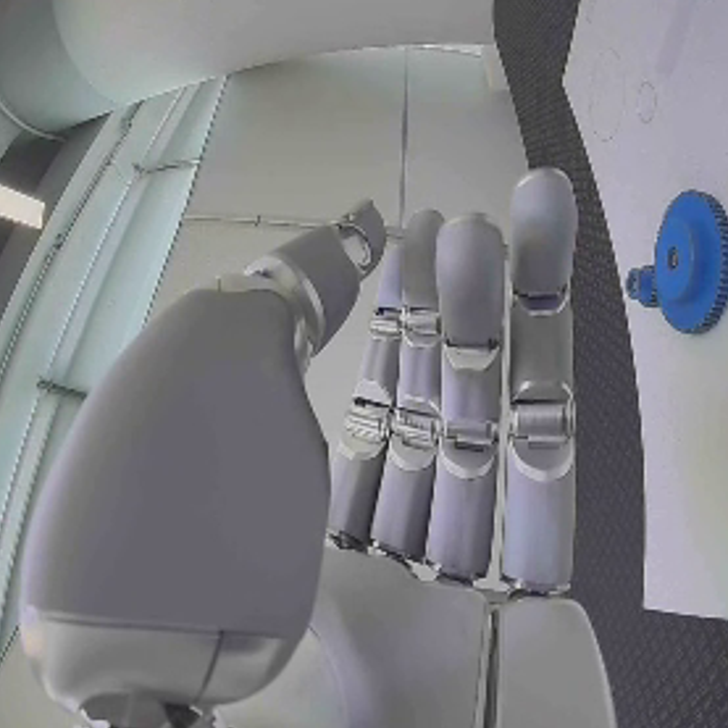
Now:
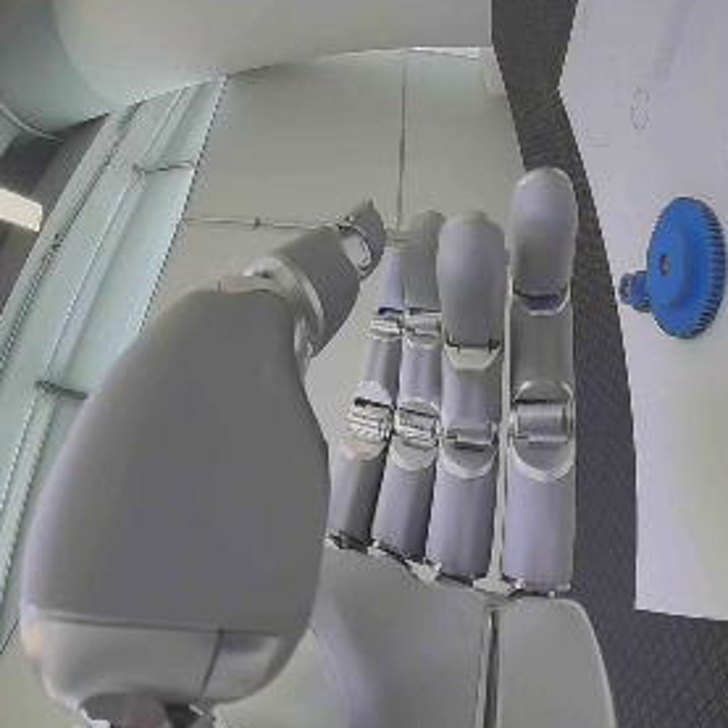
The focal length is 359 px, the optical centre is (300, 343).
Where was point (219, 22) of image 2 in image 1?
[220, 20]
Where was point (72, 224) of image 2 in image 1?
[74, 223]
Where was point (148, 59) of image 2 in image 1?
[149, 58]
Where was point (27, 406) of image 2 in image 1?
[30, 406]
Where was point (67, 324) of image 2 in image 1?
[69, 324]
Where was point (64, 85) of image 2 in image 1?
[64, 85]
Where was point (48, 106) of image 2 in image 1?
[49, 106]
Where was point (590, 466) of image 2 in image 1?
[596, 464]
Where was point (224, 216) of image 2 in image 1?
[226, 215]
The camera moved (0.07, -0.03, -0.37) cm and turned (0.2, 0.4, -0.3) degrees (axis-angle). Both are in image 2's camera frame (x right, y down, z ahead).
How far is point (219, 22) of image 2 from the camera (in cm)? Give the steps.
In image 1: (220, 20)
Lens distortion: too large to triangulate
Estimated depth ~ 104.8 cm
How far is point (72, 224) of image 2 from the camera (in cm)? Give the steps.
In image 1: (74, 223)
Lens distortion: too large to triangulate
Estimated depth ~ 162.8 cm
